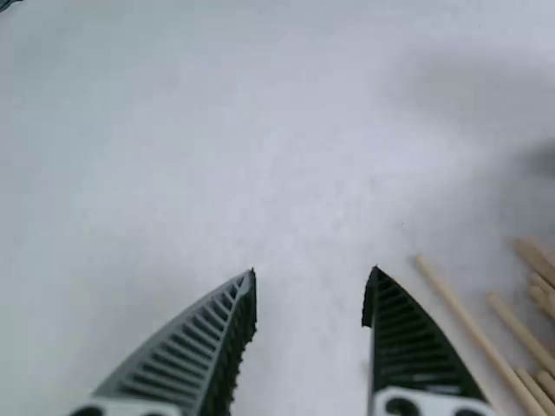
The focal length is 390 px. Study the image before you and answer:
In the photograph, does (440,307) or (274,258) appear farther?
(274,258)

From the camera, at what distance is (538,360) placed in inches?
6.83

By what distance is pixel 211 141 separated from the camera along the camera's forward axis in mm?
288

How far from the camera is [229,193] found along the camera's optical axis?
0.257 m

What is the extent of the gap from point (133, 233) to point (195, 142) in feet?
0.267

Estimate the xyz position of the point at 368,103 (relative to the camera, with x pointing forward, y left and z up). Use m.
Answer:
(0.283, -0.065, 0.076)

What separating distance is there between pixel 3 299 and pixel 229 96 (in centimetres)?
20.8

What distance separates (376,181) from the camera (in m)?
0.243

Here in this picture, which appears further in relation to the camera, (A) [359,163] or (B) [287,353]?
(A) [359,163]

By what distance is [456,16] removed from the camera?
0.323m

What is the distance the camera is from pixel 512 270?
0.199m

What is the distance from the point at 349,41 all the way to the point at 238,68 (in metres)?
0.095

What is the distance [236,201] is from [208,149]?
2.15 inches

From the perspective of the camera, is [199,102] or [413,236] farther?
[199,102]

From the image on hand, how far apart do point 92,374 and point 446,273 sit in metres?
0.191

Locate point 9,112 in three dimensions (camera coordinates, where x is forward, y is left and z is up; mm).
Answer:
(354, 243, 87)

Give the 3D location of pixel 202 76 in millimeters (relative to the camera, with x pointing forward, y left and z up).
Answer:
(334, 65, 112)

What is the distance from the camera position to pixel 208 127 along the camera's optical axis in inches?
11.67

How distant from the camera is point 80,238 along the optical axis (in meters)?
0.257

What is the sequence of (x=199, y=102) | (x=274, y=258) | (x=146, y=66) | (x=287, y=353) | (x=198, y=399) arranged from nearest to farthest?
(x=198, y=399), (x=287, y=353), (x=274, y=258), (x=199, y=102), (x=146, y=66)

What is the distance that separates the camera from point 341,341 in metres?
0.193

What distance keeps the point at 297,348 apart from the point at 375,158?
13.0 cm

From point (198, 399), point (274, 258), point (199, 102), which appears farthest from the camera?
point (199, 102)
